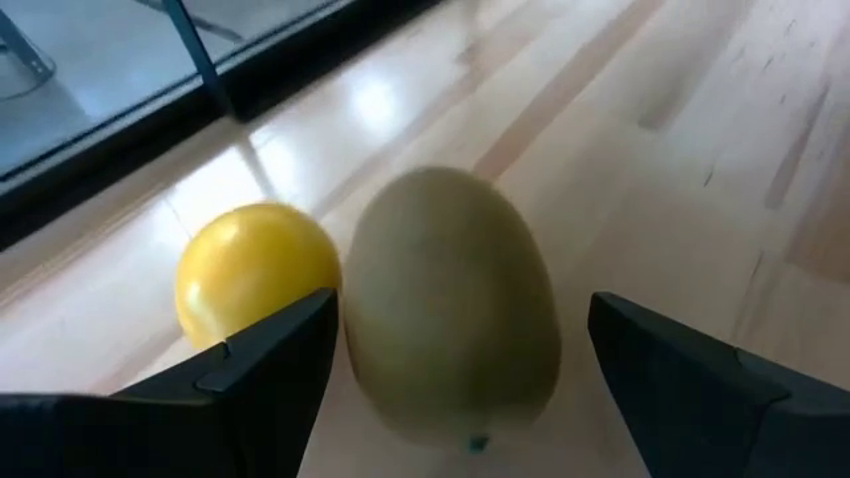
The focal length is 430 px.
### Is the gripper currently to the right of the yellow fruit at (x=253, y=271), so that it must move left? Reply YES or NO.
YES.

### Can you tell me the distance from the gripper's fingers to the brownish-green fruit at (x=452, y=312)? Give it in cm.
2.6 centimetres.

